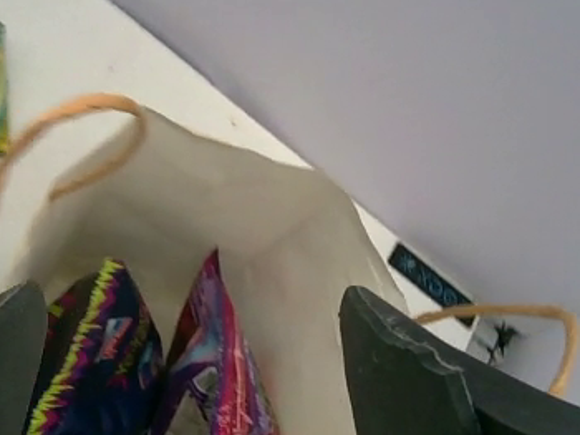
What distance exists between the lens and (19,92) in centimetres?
57.6

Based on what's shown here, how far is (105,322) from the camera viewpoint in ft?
1.063

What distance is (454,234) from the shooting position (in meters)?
0.665

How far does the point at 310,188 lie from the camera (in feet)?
1.094

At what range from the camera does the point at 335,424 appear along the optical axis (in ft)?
1.093

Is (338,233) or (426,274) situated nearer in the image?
(338,233)

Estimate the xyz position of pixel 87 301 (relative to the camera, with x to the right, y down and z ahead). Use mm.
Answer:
(-102, 42, 316)

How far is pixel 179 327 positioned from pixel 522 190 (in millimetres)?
347

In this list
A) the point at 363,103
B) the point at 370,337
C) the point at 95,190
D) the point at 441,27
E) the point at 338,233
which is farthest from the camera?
the point at 363,103

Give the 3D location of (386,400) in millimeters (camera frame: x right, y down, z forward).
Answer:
(16, 31, 113)

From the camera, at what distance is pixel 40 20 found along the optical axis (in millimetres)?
622

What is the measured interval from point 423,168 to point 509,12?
172 millimetres

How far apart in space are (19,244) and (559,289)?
498mm

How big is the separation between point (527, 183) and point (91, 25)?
0.444 metres

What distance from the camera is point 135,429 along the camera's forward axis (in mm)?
369

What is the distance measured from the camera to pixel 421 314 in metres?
0.665

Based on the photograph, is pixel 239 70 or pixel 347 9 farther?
pixel 239 70

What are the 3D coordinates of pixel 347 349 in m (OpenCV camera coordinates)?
(0.012, 0.029, 0.147)

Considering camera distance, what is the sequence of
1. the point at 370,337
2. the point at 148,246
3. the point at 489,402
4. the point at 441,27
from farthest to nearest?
1. the point at 441,27
2. the point at 148,246
3. the point at 370,337
4. the point at 489,402

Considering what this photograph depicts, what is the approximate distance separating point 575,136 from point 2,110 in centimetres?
47.2

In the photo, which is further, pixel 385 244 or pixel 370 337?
pixel 385 244

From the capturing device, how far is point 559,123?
0.538 metres

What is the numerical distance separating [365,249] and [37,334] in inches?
7.93
